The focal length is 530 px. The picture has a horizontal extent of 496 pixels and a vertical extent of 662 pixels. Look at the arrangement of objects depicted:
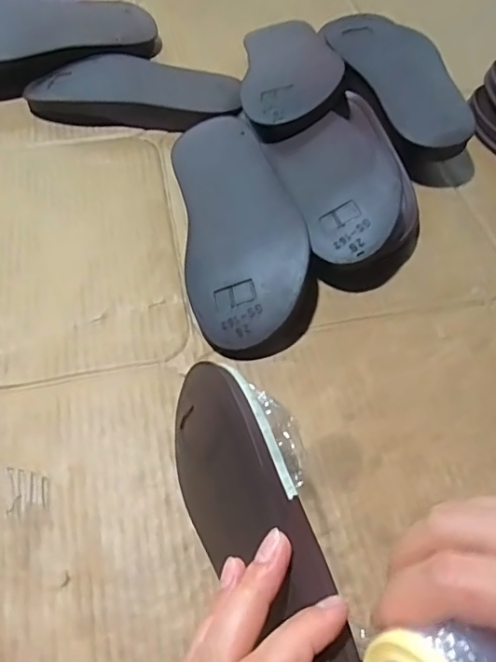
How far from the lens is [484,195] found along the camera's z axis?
1.431 feet

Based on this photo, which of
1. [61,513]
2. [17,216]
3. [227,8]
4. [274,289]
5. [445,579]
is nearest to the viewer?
[445,579]

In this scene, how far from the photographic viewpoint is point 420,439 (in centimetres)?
31.9

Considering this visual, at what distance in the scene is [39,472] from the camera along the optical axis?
30.4 centimetres

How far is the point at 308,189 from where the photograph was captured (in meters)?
0.379

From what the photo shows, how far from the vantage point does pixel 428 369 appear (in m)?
0.345

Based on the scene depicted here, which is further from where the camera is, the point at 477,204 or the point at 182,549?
the point at 477,204

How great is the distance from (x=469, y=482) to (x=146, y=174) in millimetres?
334

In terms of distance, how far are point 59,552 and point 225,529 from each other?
0.299 feet

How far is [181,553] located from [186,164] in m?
0.278

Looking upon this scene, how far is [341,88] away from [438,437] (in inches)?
10.77

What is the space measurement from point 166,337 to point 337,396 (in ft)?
0.391

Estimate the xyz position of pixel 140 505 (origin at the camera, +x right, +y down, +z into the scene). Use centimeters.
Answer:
(-5.9, 9.6, 29.1)

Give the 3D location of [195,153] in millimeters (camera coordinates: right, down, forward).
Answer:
(-41, -138, 411)

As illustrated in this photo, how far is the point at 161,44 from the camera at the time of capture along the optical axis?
1.803 ft

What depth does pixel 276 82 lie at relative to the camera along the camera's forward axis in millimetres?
434

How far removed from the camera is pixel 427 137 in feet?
1.363

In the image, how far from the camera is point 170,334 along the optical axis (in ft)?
1.162

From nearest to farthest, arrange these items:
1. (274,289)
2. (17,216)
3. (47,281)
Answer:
(274,289)
(47,281)
(17,216)

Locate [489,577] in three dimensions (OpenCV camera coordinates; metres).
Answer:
(0.078, 0.079, 0.170)

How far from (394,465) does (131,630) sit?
0.547ft

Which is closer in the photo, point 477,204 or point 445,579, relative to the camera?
point 445,579

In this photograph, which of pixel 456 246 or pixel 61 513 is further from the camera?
pixel 456 246
